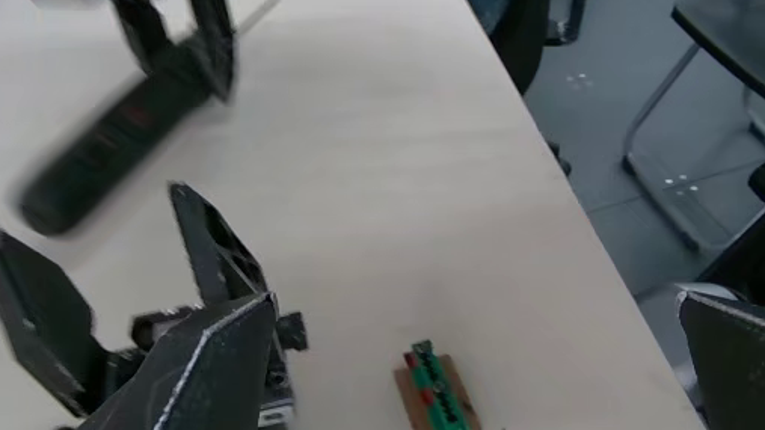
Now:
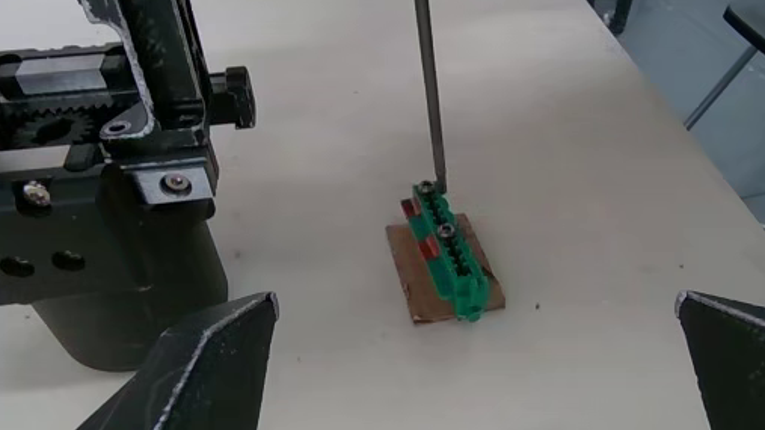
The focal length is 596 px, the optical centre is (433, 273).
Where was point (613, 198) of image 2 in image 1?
[556, 331]
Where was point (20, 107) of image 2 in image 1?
hidden
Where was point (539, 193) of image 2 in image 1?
[502, 331]
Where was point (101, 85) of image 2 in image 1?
hidden
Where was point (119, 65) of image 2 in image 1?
hidden
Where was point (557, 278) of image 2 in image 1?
[517, 406]
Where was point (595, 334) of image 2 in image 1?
out of view
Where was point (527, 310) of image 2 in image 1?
out of view
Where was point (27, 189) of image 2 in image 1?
out of view
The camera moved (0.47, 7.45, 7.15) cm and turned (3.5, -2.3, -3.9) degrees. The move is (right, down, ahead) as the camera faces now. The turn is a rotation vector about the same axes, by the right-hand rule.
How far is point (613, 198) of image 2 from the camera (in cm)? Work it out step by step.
In image 1: (556, 331)
Lens distortion: small
With the camera's turn undone = (556, 331) rotated by (-3.5, 2.3, 3.9) degrees = (577, 378)
Parallax in y = 378 - 198 = 180 px
Pixels from centre = 378 - 273 = 105 px
Depth = (focal length * move down - pixels from centre * move ahead) / parallax = (596 * 7.45 - 105 * 7.15) / 180 = (4440.2 - 750.75) / 180 = 3689.45 / 180 = 20.5 cm
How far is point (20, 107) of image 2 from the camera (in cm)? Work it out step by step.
In image 1: hidden, so can't triangulate
Depth by eye ~ 13.4 cm
